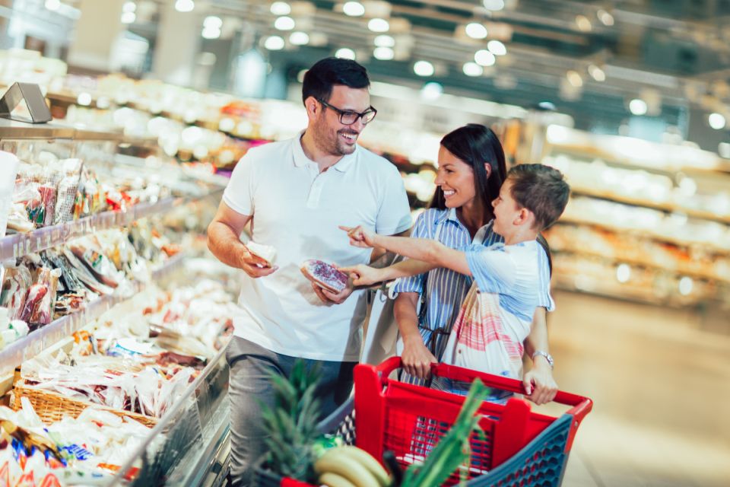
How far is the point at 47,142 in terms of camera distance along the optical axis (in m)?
2.76

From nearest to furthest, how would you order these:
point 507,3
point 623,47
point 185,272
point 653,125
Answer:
1. point 185,272
2. point 507,3
3. point 623,47
4. point 653,125

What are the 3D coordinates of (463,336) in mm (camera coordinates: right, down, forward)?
(292, 277, 2219)

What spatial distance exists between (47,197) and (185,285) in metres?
2.12

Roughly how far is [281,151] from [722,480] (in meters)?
4.15

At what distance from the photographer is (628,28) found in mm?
11375

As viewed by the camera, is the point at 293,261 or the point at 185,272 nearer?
the point at 293,261

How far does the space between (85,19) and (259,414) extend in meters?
7.54

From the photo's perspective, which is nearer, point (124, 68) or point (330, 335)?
point (330, 335)

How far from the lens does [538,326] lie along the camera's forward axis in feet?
7.74

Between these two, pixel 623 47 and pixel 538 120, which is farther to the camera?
pixel 623 47

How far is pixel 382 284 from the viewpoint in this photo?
2641 mm

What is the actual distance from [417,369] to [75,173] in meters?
1.49

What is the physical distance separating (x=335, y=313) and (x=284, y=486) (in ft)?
4.04

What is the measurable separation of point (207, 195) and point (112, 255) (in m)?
1.16

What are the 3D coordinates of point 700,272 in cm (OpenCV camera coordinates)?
(617, 54, 1373)

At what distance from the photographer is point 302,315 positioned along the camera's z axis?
2.53 metres

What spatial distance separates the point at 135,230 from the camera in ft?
12.7

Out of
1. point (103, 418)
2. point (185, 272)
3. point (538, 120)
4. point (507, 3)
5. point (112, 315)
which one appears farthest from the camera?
point (507, 3)

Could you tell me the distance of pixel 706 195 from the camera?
1360cm

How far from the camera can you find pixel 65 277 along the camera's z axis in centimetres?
281

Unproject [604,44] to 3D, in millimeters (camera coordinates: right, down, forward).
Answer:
(4408, -3665, 13773)

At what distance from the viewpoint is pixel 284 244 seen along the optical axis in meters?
2.54
